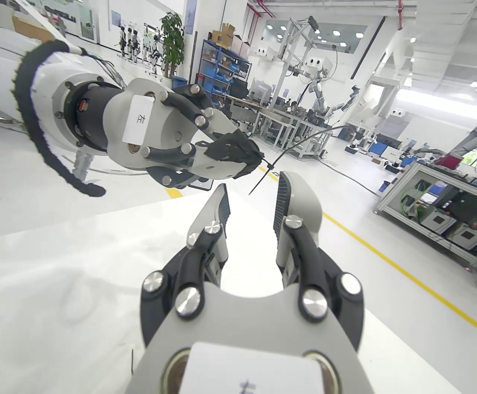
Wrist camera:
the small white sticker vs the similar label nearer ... The similar label.
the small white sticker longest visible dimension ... 39 mm.
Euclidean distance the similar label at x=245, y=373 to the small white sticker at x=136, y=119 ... 162 mm.
